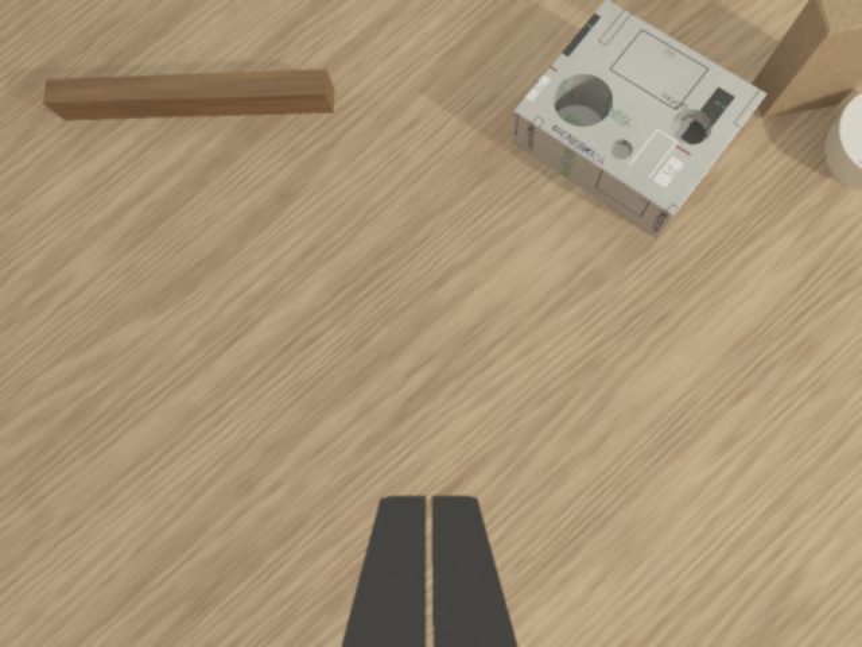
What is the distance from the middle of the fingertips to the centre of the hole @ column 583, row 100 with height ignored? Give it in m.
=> 0.156
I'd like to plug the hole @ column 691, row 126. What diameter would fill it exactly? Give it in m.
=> 0.016
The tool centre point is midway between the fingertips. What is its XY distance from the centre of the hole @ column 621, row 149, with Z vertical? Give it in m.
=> 0.141
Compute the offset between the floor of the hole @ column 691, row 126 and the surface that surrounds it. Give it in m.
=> 0.007
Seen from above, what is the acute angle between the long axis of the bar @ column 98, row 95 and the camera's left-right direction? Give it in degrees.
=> 1
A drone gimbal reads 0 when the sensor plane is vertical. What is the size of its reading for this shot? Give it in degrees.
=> 77
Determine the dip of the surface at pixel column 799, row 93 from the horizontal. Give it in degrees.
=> 90
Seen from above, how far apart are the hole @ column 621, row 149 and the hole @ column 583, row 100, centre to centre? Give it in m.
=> 0.026
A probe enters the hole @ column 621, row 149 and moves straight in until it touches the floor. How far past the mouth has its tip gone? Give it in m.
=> 0.004
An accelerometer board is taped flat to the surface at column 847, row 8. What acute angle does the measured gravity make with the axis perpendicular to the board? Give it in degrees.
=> 0
